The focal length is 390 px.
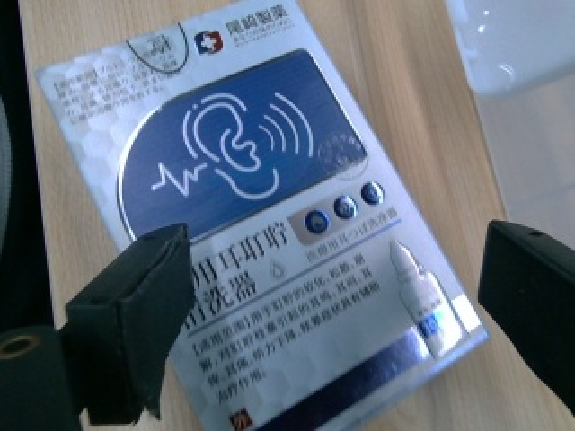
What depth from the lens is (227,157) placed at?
0.128 meters

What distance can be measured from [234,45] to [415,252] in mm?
95

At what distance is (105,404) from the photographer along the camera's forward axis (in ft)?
0.215

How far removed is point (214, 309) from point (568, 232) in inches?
6.38

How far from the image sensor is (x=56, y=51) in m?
0.161

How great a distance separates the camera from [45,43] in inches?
6.32

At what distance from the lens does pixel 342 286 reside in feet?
0.407

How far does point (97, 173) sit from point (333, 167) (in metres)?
0.074

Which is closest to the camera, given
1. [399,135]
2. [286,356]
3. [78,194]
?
[286,356]

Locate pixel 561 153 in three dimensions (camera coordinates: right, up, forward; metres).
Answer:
(0.133, 0.030, 0.182)

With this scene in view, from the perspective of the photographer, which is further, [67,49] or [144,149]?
[67,49]

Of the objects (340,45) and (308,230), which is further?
(340,45)

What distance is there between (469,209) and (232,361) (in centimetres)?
11.8

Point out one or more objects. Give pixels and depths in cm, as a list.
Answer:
- box (261,216): 12.6 cm

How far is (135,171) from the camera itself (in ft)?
0.405

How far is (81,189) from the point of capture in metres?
0.147

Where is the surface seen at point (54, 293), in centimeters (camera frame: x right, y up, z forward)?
(-8.1, -2.7, 13.9)

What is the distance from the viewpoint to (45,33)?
16.2cm
